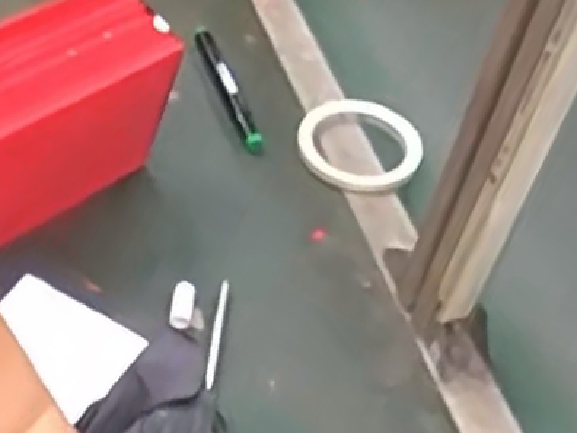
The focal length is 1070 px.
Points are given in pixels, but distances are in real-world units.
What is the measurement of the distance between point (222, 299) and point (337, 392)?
101mm

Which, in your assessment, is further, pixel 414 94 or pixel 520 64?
pixel 414 94

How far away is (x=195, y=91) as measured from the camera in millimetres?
874

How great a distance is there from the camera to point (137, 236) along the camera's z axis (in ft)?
2.508

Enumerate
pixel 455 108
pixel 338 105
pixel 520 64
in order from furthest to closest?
pixel 455 108, pixel 338 105, pixel 520 64

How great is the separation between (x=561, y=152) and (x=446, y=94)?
7.25 inches

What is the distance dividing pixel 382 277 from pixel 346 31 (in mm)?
397

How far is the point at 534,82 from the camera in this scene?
0.568 metres

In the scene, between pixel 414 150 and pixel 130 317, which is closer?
pixel 130 317

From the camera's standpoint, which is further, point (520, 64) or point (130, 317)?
point (130, 317)

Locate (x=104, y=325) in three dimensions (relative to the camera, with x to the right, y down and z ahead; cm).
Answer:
(-12.2, 7.2, 69.8)

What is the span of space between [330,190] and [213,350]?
18.8cm

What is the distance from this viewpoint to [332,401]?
0.698 meters

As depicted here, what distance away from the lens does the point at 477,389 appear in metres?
0.718

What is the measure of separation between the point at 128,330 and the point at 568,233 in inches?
16.88

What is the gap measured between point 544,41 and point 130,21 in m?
0.280

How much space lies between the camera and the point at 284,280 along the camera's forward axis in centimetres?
75.7

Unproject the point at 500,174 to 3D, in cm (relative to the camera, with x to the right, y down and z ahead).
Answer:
(12.0, -2.4, 62.0)

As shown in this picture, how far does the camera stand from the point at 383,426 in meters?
0.689

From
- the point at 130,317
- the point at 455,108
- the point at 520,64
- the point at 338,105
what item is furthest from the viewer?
the point at 455,108

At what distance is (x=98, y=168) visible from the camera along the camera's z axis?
2.612ft

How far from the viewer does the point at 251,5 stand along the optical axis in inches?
37.84

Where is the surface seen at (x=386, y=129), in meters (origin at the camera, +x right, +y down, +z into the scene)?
(0.079, -0.071, 0.876)
